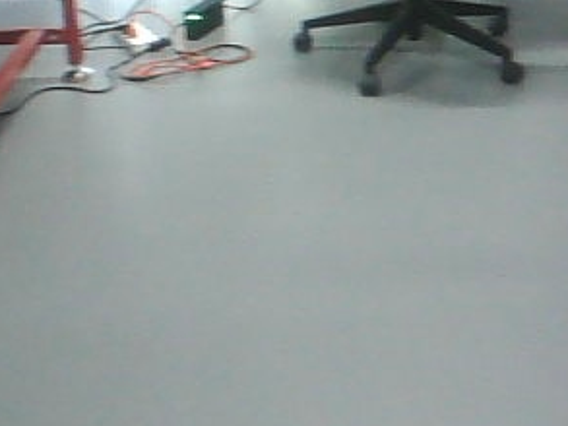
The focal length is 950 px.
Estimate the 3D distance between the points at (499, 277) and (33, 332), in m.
0.83
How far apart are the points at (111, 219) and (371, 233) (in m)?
0.54
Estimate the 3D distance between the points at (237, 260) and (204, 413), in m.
0.44
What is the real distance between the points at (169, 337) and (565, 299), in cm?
67.9
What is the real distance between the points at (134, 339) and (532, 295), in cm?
69.0
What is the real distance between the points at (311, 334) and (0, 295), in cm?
58.0
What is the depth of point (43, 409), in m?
1.44
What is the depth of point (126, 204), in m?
2.04
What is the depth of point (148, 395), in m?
1.48
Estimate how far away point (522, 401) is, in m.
1.44
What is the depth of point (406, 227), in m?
1.96
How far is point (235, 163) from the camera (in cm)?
220.0
